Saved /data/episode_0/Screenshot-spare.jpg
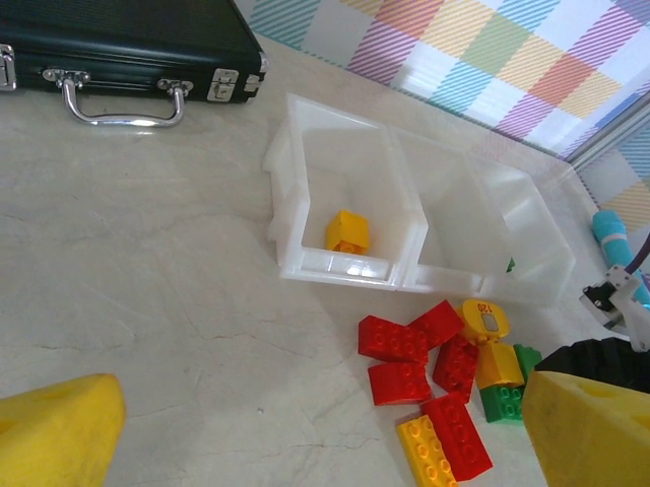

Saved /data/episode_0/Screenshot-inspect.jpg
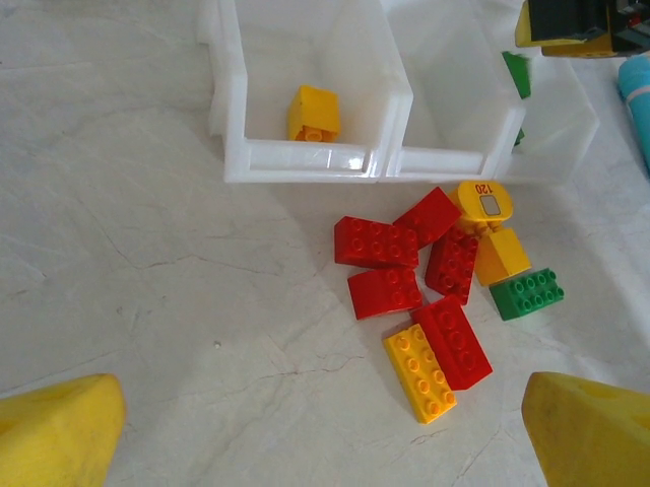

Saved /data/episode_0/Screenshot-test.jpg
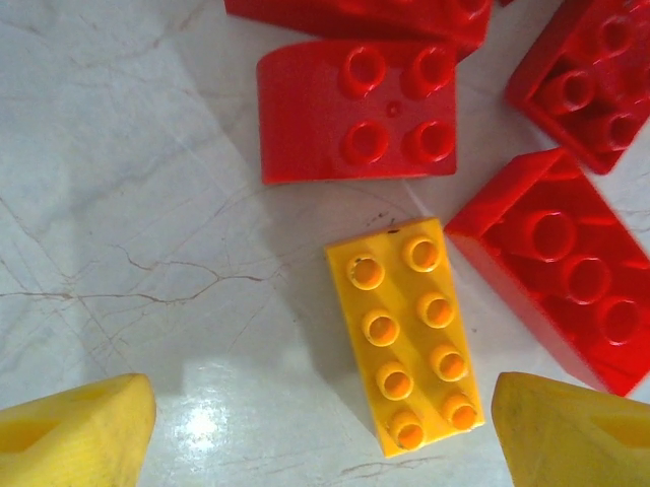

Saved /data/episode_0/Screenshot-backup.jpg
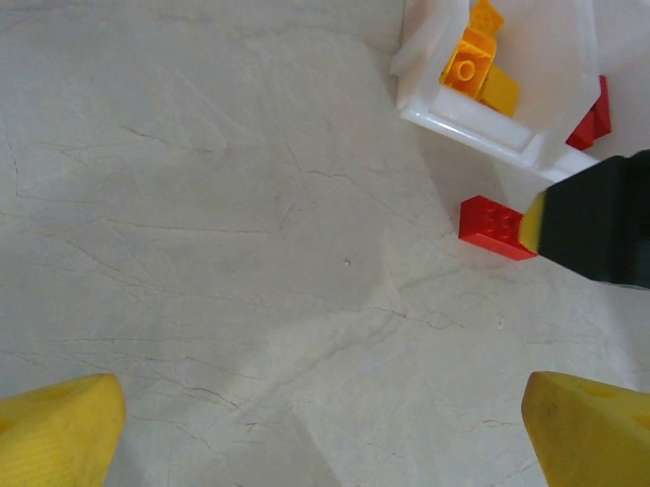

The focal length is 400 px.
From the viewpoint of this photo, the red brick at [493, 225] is 292 millimetres away.
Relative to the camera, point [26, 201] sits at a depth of 193 millimetres.
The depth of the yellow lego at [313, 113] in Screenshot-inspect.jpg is 304 millimetres.
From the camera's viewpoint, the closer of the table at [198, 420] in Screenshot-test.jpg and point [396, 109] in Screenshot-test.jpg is point [396, 109] in Screenshot-test.jpg.
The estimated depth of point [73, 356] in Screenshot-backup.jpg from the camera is 187 millimetres.
